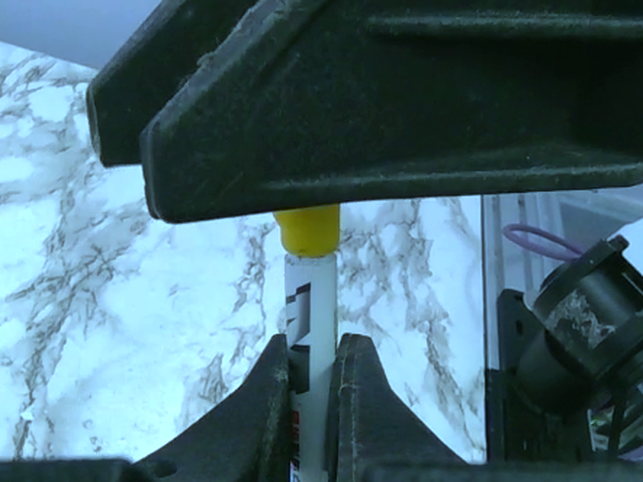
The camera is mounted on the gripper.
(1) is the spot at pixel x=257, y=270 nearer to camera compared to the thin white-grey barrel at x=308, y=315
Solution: No
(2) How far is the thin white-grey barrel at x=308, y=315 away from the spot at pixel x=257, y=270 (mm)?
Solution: Roughly 410mm
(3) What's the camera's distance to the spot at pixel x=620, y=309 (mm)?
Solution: Roughly 387mm
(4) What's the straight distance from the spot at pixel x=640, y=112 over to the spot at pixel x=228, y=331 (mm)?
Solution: Roughly 400mm
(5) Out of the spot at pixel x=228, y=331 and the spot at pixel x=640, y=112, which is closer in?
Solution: The spot at pixel x=640, y=112
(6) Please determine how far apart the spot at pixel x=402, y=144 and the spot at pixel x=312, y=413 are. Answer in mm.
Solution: Roughly 45mm
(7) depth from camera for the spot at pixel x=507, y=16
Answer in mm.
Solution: Roughly 98mm
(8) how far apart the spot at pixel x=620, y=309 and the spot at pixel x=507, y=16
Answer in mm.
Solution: Roughly 340mm
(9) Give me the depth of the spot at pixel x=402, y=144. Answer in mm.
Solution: Roughly 100mm
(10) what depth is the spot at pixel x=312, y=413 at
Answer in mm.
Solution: Roughly 98mm
